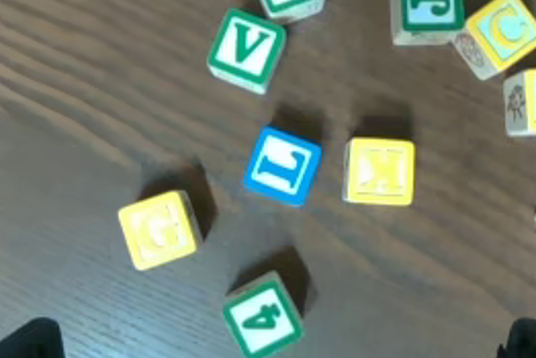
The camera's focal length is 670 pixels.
[request] Horizontal centring check: should the pale-yellow-topped cube at pixel (379,156) move left or right, with the camera held still?
[reply] left
[request] Is the pale-yellow-topped cube at pixel (379,156) narrow enough for a parallel gripper with a 0.018m stroke? True or false?
[reply] false
